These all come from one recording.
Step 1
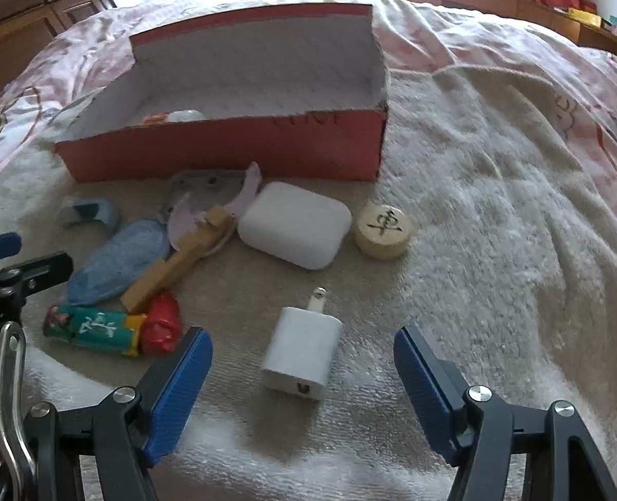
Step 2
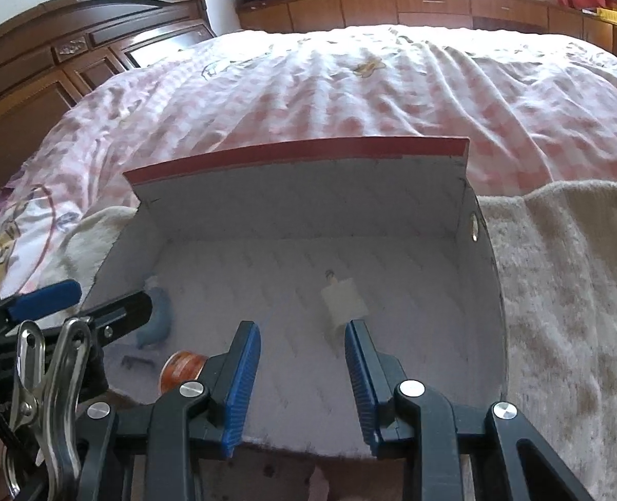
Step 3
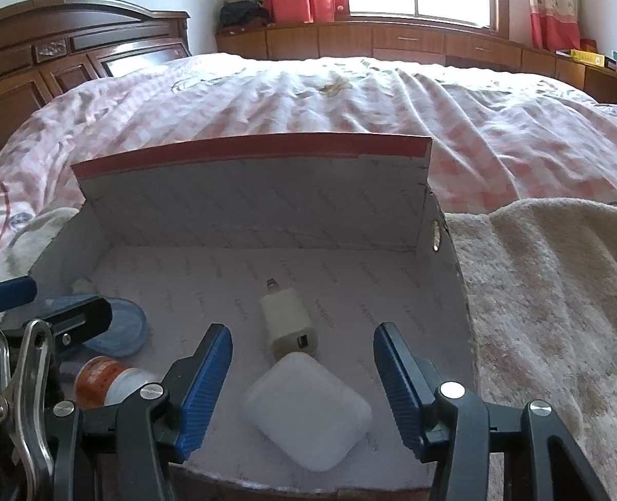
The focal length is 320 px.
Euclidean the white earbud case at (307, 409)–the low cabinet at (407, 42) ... 233.8 cm
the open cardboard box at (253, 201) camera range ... 21.2 cm
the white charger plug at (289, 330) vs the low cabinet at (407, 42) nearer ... The white charger plug
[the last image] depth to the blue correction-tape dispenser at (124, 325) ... 17.4 cm
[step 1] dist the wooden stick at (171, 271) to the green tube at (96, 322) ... 5.2 cm
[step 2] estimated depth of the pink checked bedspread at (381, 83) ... 37.5 cm
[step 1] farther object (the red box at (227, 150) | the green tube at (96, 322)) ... The red box
